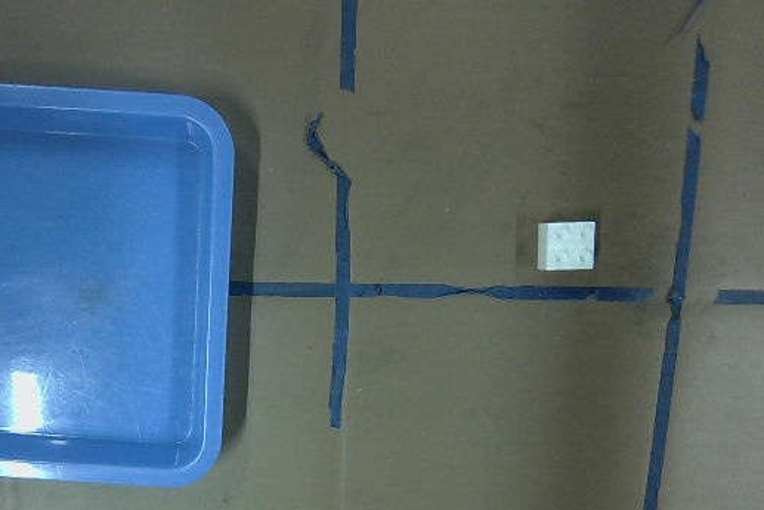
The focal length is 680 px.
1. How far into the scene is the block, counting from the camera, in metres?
That's 0.460 meters.
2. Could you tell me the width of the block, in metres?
Close to 0.036 meters.
